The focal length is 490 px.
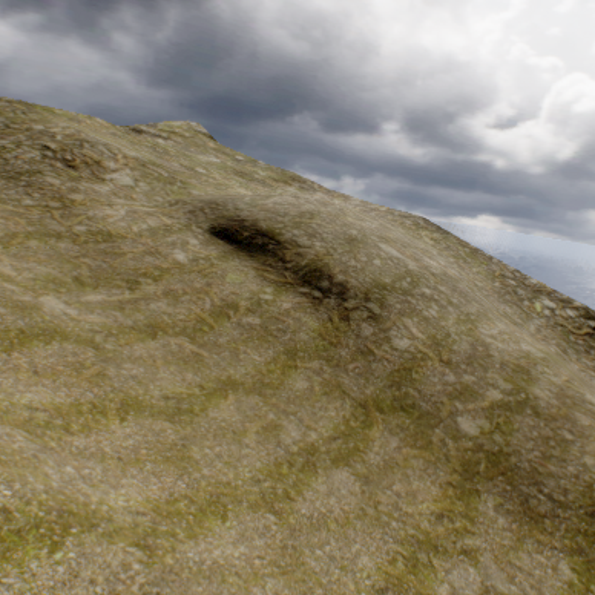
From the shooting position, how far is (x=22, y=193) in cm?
2067

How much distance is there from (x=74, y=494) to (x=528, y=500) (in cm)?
1059

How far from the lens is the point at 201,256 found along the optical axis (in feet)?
67.2

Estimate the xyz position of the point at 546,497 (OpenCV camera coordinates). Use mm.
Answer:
(6490, 5083, 13016)

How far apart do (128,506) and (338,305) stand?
38.7 feet

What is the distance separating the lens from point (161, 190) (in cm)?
2738

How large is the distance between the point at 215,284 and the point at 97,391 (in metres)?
7.93

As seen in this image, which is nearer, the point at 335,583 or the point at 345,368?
the point at 335,583

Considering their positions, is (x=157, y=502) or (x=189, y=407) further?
(x=189, y=407)

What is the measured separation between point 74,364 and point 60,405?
182cm

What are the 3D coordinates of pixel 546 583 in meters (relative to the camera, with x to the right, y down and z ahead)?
(5.40, 6.04, 11.09)

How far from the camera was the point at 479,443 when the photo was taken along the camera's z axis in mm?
14242

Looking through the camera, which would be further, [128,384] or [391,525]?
[128,384]

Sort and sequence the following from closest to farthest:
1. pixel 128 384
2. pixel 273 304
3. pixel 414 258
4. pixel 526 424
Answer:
pixel 128 384 < pixel 526 424 < pixel 273 304 < pixel 414 258

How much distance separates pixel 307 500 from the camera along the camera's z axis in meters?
11.0

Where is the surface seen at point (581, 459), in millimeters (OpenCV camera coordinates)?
(8217, 4574, 14208)

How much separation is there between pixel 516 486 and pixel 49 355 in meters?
11.9

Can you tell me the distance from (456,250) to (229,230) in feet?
71.6

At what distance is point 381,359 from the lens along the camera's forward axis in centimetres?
1672

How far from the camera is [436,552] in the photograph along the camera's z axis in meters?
11.0

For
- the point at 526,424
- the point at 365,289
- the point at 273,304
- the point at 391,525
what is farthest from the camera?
the point at 365,289

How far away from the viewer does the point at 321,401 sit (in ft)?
48.4

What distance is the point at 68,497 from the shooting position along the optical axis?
773 centimetres
